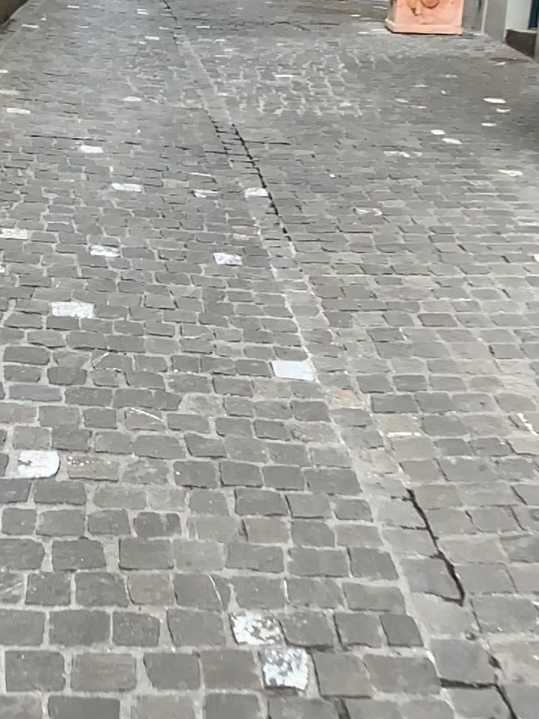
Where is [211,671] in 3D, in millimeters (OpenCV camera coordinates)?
(-94, 502, 1956)

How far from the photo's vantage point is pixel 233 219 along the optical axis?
13.9 feet

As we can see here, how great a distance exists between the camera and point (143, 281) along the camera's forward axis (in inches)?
139

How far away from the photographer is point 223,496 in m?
2.47

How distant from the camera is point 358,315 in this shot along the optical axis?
11.4 feet

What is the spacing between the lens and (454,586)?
2275 mm

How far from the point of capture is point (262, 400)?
2905 mm

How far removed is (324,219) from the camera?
4338 mm

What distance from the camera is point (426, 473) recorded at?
2.66m

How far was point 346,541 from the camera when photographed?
2.38 m
